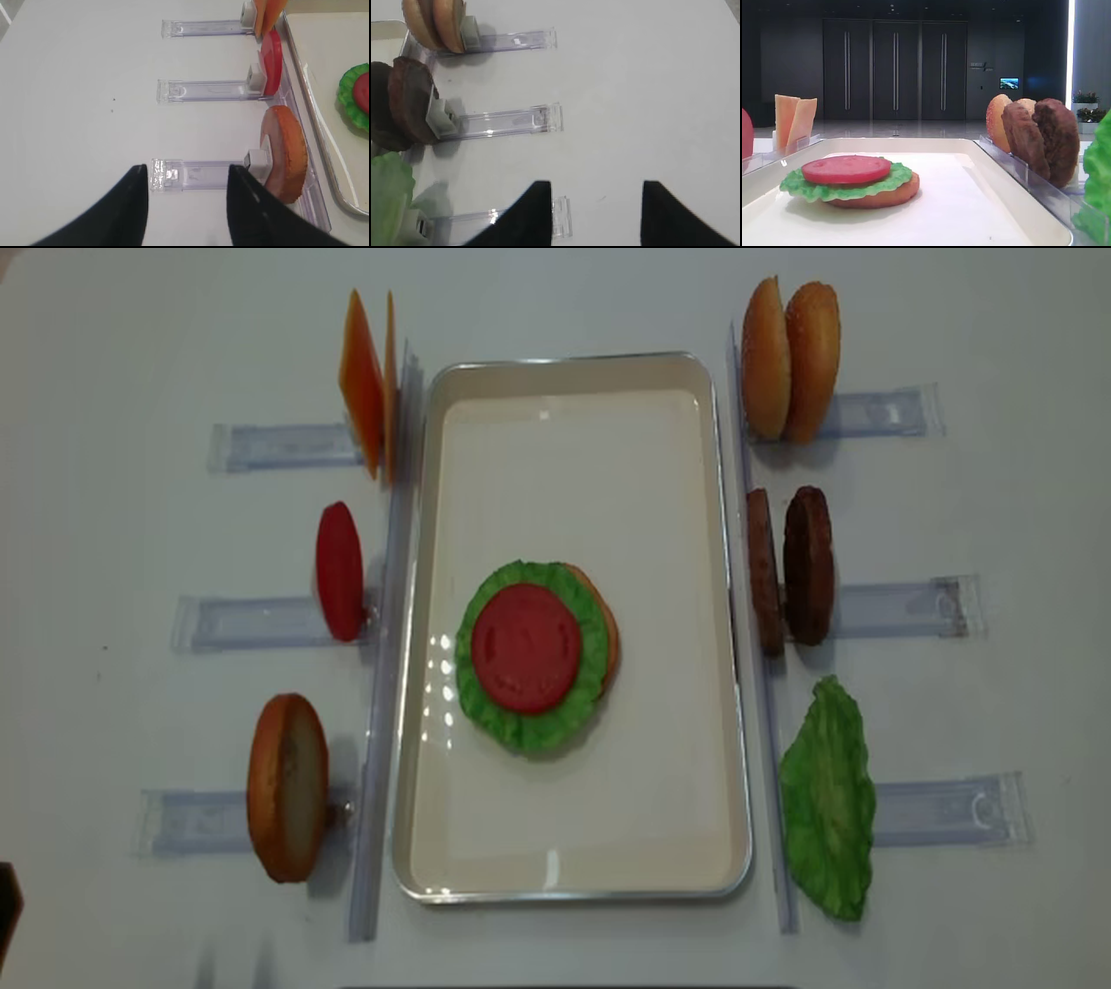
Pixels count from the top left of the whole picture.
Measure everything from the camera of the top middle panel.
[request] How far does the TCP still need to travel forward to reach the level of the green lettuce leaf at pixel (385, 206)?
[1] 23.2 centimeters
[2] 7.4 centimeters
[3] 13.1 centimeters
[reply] 3
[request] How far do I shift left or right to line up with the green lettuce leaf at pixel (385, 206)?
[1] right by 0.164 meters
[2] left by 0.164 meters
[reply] 2
